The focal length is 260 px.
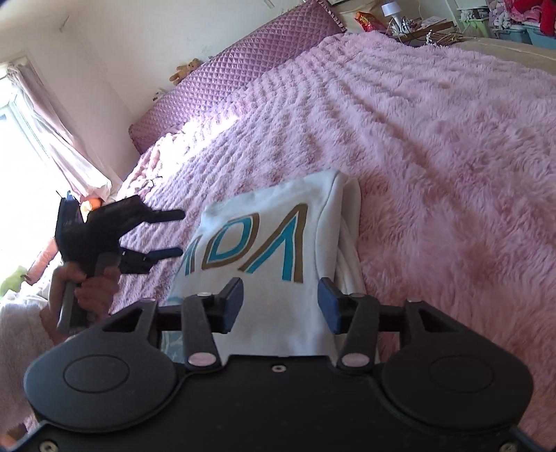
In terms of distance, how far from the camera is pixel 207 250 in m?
0.293

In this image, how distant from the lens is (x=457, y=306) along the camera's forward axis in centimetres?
11.8

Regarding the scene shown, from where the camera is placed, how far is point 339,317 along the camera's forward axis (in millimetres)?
91

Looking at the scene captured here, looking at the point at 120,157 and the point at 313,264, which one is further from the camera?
the point at 120,157

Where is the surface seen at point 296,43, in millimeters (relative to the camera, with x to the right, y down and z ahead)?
(115, -1324, 1564)

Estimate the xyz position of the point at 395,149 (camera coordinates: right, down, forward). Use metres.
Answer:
(0.124, -0.081, 0.253)

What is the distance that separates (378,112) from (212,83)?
180.8 centimetres

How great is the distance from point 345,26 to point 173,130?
158.6cm

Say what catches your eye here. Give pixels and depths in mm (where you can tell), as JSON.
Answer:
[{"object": "purple quilted headboard", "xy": [226, 80], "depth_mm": 1749}, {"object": "fluffy pink blanket", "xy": [451, 174], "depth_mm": 185}, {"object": "teddy bear", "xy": [186, 71], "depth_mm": 1859}, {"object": "folded white garment", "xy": [271, 198]}, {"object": "curtained window", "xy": [34, 121]}]

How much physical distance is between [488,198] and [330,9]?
80.01 inches

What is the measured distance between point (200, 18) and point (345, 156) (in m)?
2.295

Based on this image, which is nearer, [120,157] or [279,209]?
[279,209]

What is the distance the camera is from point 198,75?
5.775 ft

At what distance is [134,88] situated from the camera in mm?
1984

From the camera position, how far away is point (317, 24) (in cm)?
147.5

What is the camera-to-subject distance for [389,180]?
237mm

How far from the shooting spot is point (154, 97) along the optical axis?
2.044m

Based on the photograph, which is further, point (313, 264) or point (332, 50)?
point (332, 50)
